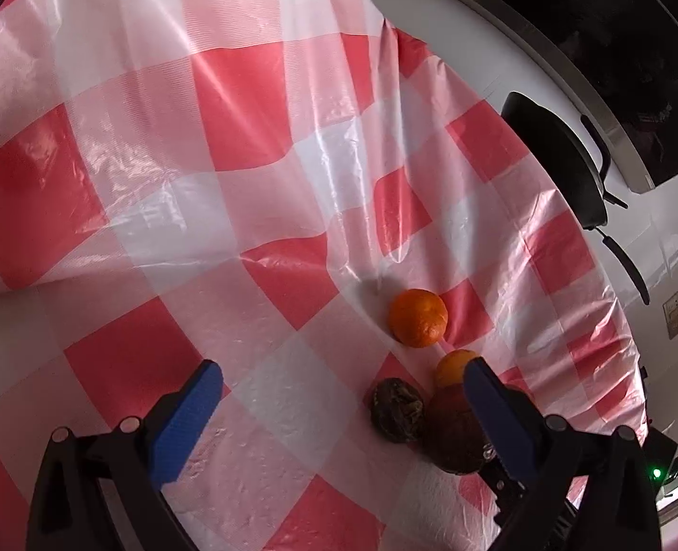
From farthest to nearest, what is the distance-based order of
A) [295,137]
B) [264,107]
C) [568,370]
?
[568,370] → [295,137] → [264,107]

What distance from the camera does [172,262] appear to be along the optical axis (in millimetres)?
127

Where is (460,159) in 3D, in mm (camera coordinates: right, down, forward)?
(95, -91, 202)

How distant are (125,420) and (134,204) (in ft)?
0.273

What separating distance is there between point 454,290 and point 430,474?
0.490ft

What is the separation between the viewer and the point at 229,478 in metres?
0.091

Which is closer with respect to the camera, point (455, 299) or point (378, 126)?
point (378, 126)

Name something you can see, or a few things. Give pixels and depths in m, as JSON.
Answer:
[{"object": "dark wrinkled fruit", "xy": [396, 409], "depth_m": 0.150}, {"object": "black pan", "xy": [559, 156], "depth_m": 0.329}, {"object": "smaller orange fruit", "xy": [454, 366], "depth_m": 0.212}, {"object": "dark red fruit", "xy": [454, 435], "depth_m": 0.146}]

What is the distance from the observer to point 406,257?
0.239 m

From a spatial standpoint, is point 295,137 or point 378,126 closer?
point 295,137

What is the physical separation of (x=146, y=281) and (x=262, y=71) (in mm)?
107

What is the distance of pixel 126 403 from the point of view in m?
0.082

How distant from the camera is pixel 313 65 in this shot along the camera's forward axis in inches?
4.79

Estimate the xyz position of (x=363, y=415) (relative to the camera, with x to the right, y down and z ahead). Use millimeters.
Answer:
(14, 81, 156)

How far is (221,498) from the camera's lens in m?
0.083

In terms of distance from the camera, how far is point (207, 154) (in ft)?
0.347

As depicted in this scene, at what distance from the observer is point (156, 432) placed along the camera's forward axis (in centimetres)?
6.1

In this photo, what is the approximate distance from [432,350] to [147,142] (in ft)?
0.812
